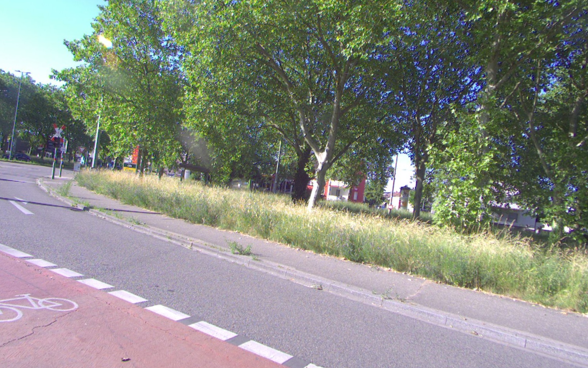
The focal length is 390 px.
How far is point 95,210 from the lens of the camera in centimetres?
1348

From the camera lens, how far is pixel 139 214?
1390cm

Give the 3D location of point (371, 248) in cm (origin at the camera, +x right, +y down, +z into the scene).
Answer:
(175, 142, 876)

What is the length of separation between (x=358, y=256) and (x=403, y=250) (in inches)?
44.1

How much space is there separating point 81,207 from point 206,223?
5.50 metres

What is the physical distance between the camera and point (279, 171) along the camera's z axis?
5742 centimetres

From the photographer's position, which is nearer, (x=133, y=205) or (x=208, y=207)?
(x=208, y=207)

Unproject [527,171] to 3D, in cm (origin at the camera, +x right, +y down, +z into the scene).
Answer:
(1401, -71, 2353)

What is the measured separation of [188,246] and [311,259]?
302cm

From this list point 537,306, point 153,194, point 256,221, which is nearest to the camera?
point 537,306

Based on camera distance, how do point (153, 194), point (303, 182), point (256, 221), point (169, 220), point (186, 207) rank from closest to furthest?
point (256, 221) < point (169, 220) < point (186, 207) < point (153, 194) < point (303, 182)

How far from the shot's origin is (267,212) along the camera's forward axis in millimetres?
12114

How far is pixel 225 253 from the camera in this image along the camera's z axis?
8.58 meters

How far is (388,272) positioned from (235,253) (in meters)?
3.44

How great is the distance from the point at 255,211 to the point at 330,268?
454cm

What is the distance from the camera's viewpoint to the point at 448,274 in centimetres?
803

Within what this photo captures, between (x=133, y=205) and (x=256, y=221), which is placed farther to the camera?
(x=133, y=205)

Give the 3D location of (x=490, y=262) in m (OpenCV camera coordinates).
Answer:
(4.12, 1.58, 8.15)

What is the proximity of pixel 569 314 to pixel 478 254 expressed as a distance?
1.76 m

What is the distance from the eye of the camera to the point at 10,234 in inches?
300

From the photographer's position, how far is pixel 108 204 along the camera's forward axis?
16090 millimetres

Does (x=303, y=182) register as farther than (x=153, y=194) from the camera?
Yes

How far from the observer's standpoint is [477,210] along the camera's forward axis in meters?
13.1
